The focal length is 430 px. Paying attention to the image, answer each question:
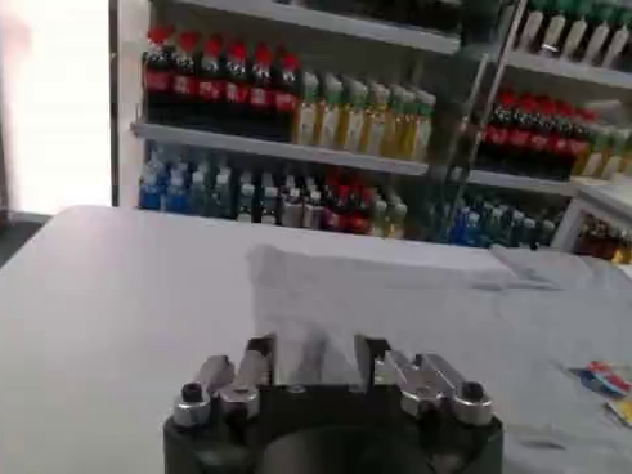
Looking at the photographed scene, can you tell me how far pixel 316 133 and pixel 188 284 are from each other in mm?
943

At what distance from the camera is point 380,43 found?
1487mm

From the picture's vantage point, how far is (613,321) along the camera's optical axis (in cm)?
49.8

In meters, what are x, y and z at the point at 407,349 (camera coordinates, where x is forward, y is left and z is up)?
(0.374, -0.079, -0.099)

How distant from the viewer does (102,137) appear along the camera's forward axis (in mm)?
1682

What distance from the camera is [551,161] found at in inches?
57.39

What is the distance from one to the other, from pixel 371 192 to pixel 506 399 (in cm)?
106.8

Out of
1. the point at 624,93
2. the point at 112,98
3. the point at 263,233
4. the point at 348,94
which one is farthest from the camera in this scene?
the point at 624,93

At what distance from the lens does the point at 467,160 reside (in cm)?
123.3

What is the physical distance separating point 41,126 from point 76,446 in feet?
5.847

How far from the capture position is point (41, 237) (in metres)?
0.425

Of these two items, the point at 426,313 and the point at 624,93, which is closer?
the point at 426,313

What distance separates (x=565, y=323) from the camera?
471 mm

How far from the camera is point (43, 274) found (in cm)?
36.9

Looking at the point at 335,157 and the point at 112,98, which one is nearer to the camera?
the point at 112,98

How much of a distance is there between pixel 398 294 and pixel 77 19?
5.415 feet

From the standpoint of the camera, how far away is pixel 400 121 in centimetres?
130.0

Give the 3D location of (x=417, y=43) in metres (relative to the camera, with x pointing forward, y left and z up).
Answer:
(1.215, -0.285, 0.545)

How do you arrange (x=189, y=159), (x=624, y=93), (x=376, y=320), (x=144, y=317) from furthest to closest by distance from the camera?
(x=624, y=93) > (x=189, y=159) > (x=376, y=320) > (x=144, y=317)

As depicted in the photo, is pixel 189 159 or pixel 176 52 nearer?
pixel 176 52

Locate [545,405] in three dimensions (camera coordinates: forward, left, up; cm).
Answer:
(34.6, -18.3, -13.4)

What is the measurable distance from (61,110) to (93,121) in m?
0.124

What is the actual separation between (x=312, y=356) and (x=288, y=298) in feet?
0.271
